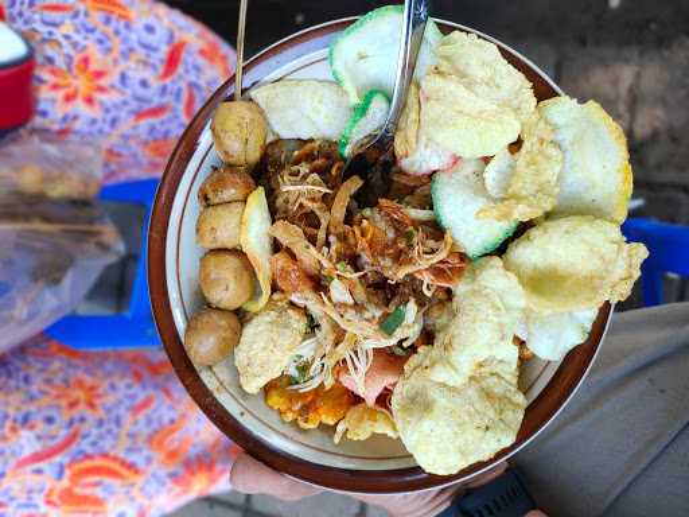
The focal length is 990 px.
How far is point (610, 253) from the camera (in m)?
0.404
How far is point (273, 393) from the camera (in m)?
0.453
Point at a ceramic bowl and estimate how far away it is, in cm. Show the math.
Pixel: (221, 377)
Opposite edges: (189, 127), (427, 486)
Span in the image = sqrt((427 - 189)^2 + (486 - 127)^2) = 431 px
True span ≈ 19.3 cm
Distance = focal length * true span / span in the image = 990 * 19.3 / 431 = 44.3 cm
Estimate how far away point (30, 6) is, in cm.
55.2
